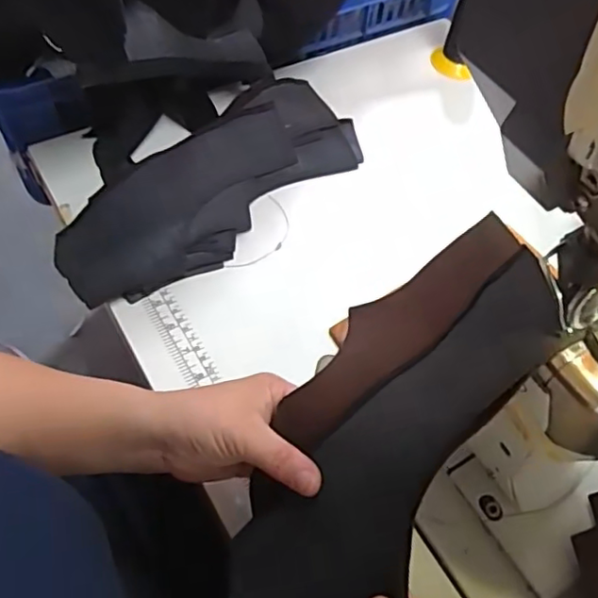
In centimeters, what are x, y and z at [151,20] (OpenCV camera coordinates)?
(-13.0, -24.6, 53.6)

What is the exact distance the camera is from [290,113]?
599 millimetres

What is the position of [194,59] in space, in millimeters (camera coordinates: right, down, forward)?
(-99, -226, 575)

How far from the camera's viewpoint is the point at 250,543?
0.37 meters

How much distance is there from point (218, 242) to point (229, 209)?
34mm

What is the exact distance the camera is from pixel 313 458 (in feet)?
1.16

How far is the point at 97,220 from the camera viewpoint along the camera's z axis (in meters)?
0.51

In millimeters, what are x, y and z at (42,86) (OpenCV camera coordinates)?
(-237, -197, 564)

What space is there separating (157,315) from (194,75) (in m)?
0.25

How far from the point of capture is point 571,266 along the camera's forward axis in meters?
0.27

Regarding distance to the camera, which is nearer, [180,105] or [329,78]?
[180,105]

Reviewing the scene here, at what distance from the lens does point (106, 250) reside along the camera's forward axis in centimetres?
50.6

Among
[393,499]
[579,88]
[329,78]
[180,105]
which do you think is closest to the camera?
[579,88]

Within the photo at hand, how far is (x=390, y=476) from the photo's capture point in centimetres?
32.7

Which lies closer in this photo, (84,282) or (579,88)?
(579,88)

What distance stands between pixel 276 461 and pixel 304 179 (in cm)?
32.1

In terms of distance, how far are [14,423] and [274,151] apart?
33.6 cm

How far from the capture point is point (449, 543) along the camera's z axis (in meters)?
0.41

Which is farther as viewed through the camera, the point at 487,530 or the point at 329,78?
the point at 329,78

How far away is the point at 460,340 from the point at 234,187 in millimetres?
291

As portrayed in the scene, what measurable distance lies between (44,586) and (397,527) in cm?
17.7

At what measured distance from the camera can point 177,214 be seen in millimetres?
517

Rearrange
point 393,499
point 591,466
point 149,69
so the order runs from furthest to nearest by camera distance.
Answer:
point 149,69, point 591,466, point 393,499
